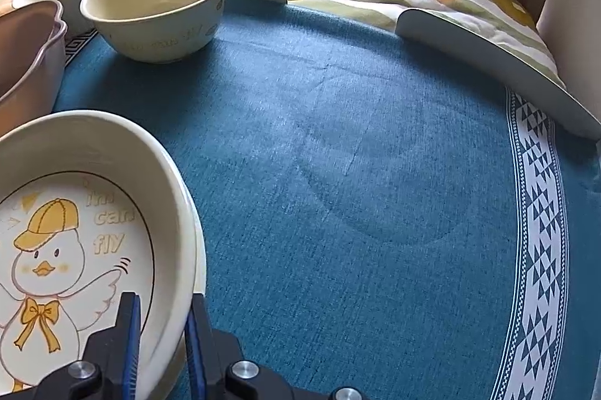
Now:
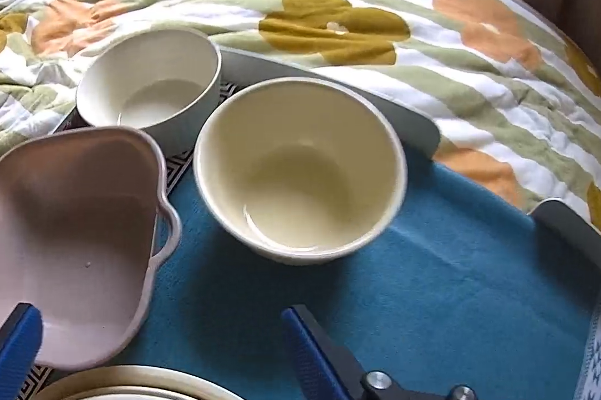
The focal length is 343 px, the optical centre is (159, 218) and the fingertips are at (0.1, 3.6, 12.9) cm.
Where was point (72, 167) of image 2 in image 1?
[7, 41]
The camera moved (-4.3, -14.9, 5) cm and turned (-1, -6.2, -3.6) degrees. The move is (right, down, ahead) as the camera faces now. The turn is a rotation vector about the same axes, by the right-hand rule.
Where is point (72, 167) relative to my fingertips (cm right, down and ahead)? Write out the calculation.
In image 1: (7, 41)
Lens distortion: too large to triangulate
Estimated depth ≈ 24.2 cm
Right of the camera ≈ -6.4 cm
Down from the camera ≈ -3.7 cm
From the fingertips = (right, down, depth) - fingertips = (-6.4, -3.7, 24.2) - (0.1, 3.6, 12.9) = (-6.5, -7.3, 11.3) cm
Is that point where the fingertips would close? no
